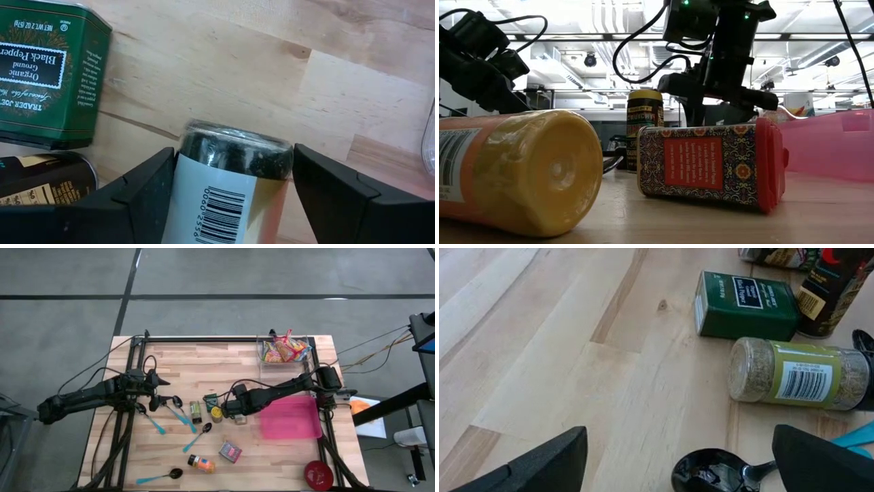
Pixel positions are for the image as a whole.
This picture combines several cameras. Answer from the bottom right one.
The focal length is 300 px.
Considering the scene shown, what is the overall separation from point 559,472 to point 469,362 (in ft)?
0.595

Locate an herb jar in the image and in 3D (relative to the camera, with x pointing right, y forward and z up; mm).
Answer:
(800, 375), at (93, 195, -4)

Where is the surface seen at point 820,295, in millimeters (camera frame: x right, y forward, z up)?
(139, 260, 64)

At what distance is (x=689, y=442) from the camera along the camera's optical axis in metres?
0.198

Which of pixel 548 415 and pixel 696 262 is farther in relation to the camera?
pixel 696 262

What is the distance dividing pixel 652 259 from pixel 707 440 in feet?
0.732

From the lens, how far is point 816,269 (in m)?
0.255

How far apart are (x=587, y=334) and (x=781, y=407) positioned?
0.539ft

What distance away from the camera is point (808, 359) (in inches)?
7.77

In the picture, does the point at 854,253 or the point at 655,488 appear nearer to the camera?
the point at 655,488

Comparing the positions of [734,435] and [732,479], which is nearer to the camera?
[732,479]

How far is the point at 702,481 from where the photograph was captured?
15.3cm

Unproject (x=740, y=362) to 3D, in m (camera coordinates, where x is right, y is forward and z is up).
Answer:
(0.058, 0.211, 0.005)

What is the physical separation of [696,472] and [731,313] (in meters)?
0.140

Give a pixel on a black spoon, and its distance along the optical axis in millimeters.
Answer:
(712, 483), 155 millimeters

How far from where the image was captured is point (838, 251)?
0.770ft

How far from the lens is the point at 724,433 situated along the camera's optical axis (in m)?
0.205

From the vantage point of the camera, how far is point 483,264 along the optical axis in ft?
0.987

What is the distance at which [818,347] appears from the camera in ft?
0.680
